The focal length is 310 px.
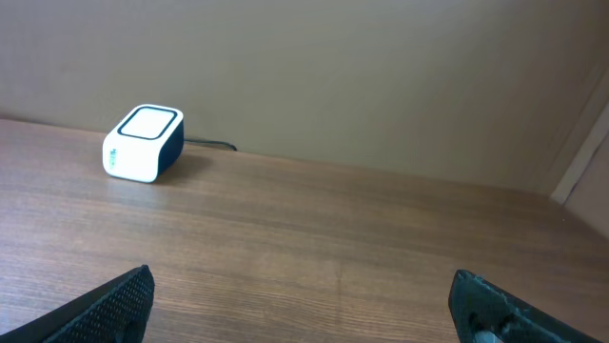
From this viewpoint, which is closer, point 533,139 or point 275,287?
point 275,287

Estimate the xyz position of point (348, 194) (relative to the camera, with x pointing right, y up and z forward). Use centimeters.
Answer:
(8.0, -4.2, 52.9)

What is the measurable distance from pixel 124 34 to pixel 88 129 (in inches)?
8.36

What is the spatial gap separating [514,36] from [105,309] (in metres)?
0.664

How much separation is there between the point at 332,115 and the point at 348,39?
0.454ft

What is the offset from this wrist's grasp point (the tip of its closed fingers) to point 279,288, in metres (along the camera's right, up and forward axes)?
(-0.024, -0.090, 0.232)

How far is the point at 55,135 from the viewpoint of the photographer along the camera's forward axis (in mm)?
574

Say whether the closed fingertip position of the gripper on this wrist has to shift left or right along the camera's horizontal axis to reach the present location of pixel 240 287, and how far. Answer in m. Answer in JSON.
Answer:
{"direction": "left", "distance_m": 0.064}

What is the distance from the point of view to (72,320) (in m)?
0.063

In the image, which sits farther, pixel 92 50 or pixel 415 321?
pixel 92 50

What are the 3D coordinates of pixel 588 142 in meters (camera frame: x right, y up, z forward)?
(0.555, 0.054, 0.592)

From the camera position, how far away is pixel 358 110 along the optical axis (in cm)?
59.1

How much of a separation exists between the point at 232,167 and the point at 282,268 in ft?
0.852

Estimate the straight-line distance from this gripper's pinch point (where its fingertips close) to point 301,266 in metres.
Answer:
0.277

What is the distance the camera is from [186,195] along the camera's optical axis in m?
0.458

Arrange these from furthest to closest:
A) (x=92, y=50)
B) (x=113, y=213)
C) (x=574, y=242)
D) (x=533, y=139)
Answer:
(x=533, y=139) → (x=92, y=50) → (x=574, y=242) → (x=113, y=213)

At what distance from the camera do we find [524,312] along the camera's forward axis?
6.6 centimetres

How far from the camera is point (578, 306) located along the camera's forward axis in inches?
14.42

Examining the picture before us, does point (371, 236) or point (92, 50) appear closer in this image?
point (371, 236)

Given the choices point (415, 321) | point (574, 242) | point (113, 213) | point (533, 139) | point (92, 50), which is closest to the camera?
point (415, 321)

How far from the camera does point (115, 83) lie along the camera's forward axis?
1.914 feet

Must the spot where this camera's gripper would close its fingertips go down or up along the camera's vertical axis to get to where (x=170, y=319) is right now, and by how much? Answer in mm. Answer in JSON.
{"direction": "down", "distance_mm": 100}

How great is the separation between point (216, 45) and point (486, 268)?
548 mm

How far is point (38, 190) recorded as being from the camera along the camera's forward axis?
0.420 m

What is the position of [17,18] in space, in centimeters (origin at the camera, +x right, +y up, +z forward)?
(-49.8, 26.6, 53.8)

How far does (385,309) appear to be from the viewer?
0.320 m

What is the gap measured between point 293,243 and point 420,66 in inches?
15.36
